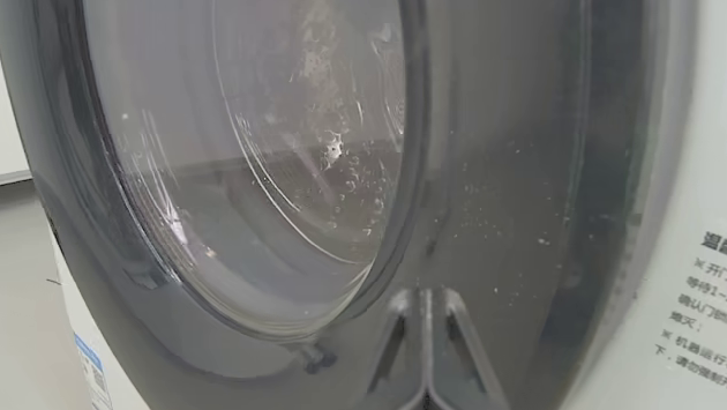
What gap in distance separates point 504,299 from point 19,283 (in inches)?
41.46

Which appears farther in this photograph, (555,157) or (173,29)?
(173,29)

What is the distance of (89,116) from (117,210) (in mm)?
63

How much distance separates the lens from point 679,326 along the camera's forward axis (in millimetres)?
177

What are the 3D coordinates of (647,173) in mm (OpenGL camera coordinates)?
(81, 9, -160)

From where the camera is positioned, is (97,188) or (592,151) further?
(97,188)

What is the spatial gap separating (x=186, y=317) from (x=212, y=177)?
8.8 centimetres

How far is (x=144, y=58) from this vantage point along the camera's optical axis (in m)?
0.369

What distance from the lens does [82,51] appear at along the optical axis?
1.266ft

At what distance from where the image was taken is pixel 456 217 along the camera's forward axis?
187mm

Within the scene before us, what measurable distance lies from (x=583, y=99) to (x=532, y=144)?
0.72 inches

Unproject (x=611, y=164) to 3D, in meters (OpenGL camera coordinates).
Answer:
(0.069, 0.011, -0.158)

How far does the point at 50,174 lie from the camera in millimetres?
410

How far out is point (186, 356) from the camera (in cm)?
34.4

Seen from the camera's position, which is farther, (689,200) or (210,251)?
(210,251)

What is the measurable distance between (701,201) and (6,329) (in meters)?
0.973

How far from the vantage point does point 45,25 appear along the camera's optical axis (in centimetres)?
38.8

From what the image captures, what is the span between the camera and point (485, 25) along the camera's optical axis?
0.550ft

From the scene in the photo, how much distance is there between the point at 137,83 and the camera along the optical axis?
377 mm

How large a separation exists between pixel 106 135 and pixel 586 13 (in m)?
0.330

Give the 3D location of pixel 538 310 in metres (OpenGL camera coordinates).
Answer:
(0.056, -0.033, -0.177)
